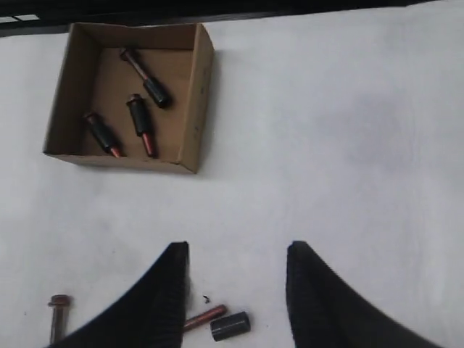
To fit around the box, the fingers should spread 156 mm.
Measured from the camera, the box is 354 mm away.
